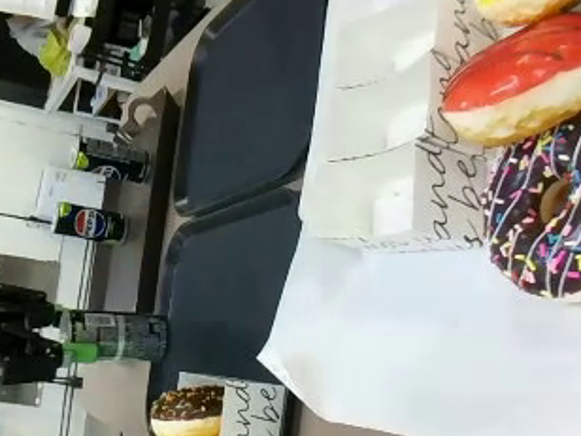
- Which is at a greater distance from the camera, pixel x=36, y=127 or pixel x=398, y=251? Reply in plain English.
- I think pixel x=36, y=127.
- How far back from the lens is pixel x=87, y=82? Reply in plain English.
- Approximately 307.5 cm.
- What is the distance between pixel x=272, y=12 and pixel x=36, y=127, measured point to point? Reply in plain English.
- Looks like 289.4 cm.
